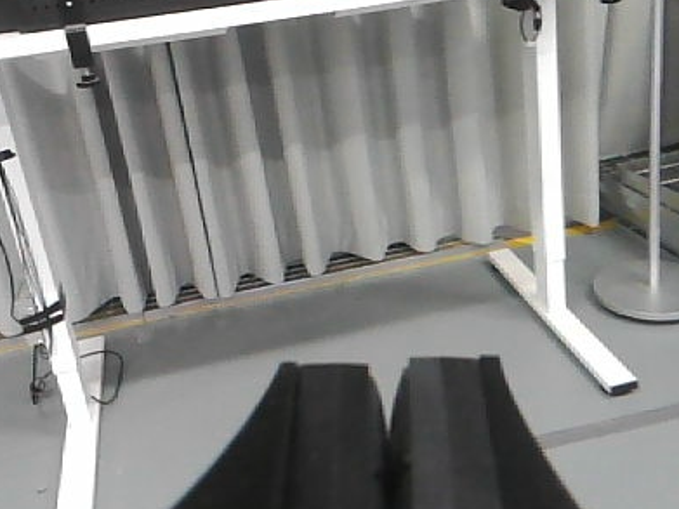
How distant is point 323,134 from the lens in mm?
2155

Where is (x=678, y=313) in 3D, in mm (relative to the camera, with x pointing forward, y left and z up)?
(1871, -747, -131)

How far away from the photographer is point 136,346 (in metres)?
2.097

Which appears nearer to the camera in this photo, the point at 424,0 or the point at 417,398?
the point at 417,398

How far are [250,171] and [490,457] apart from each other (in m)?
2.026

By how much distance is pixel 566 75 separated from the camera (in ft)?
7.215

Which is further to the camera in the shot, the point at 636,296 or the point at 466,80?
the point at 466,80

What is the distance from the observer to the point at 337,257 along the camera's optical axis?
2.315 m

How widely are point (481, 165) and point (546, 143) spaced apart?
0.469 meters

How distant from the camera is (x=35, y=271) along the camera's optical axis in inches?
64.02

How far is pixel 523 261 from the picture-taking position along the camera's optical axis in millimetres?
2254

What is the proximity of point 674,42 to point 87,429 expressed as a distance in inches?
72.19

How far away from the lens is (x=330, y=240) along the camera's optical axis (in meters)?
2.272

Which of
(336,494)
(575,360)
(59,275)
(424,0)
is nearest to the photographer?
(336,494)

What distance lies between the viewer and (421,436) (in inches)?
4.07

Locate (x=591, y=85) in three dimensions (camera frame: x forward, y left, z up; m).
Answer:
(2.190, -0.658, 0.440)

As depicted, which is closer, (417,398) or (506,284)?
(417,398)

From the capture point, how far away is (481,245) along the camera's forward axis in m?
2.311

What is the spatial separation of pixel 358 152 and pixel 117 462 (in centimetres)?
92.5

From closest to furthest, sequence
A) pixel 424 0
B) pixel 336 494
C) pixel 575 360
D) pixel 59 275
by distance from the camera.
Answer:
1. pixel 336 494
2. pixel 424 0
3. pixel 575 360
4. pixel 59 275

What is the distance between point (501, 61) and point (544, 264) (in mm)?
583

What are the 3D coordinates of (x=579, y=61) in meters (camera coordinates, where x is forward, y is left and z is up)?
(2.166, -0.620, 0.499)

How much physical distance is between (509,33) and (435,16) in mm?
200
